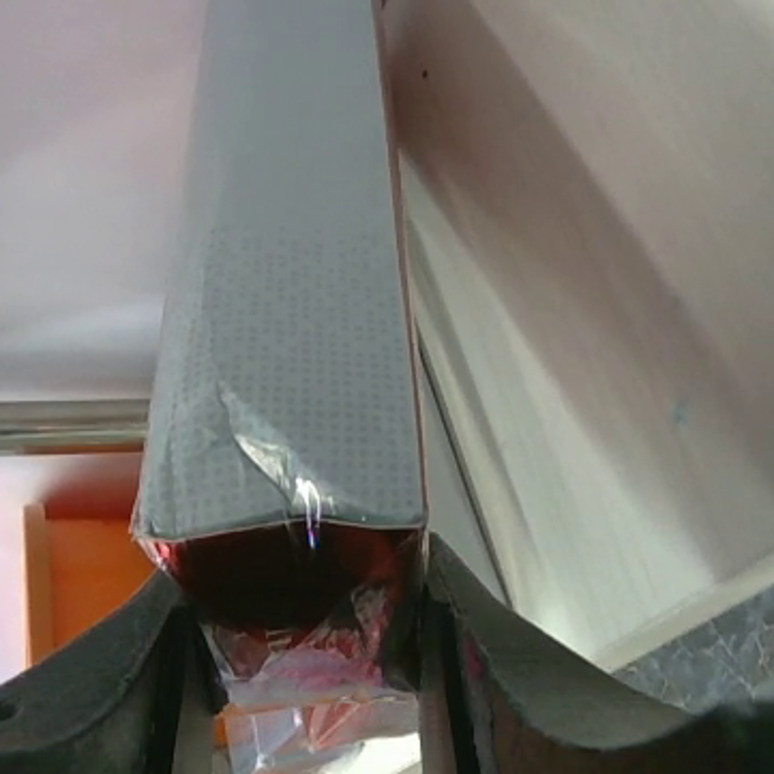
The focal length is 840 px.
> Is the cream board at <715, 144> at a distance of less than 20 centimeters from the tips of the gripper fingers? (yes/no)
Yes.
